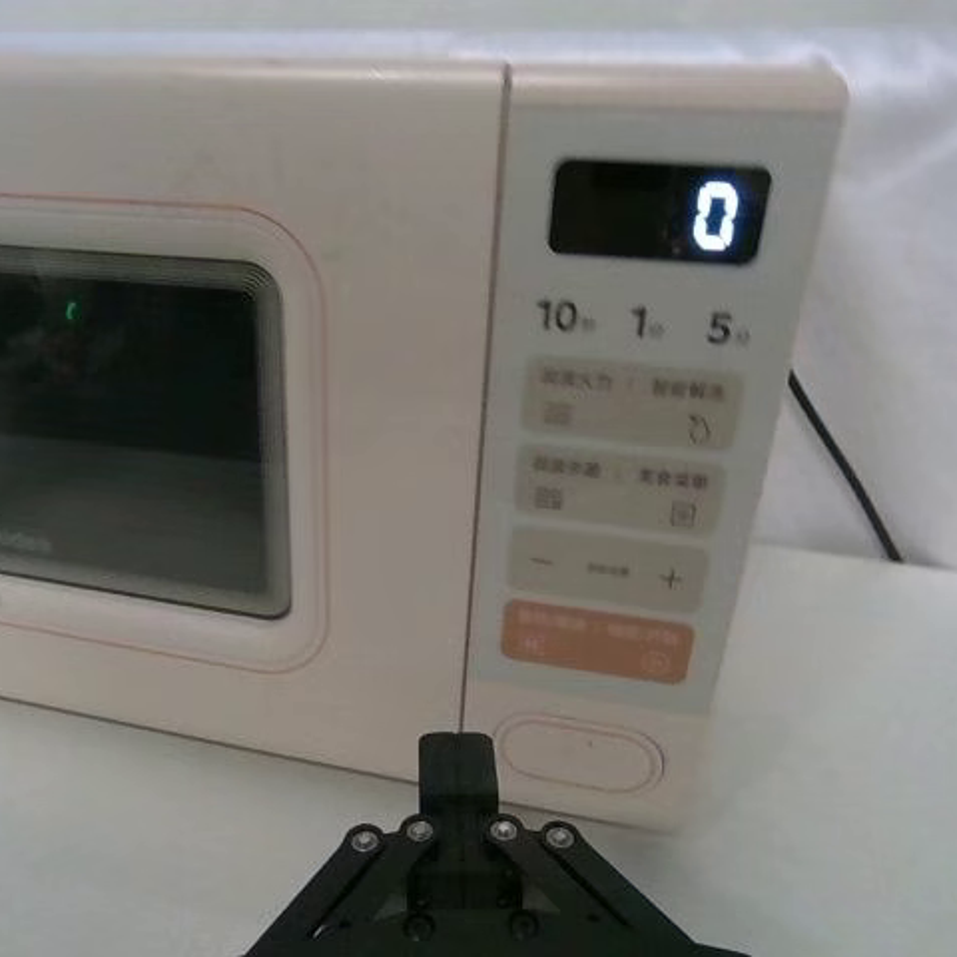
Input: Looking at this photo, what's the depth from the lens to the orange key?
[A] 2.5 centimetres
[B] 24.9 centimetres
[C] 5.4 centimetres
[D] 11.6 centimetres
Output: [B]
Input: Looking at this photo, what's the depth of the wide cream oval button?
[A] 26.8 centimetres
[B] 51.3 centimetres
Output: [A]
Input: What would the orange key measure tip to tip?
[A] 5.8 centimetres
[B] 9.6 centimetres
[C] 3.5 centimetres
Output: [A]
